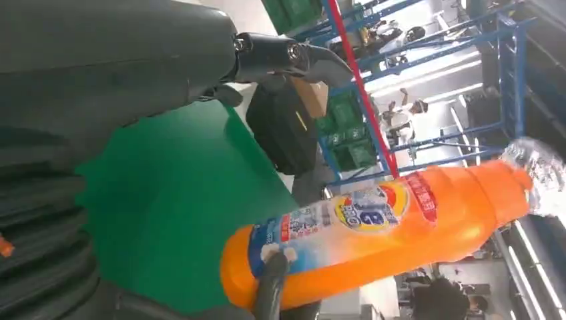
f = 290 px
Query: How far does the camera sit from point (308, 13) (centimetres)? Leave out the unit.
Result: 198.6
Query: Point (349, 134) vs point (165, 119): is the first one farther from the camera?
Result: Yes.
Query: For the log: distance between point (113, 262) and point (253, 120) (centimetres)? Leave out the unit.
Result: 43.7
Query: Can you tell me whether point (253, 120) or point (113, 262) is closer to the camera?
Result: point (113, 262)
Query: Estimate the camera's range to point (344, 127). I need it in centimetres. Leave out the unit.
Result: 253.2
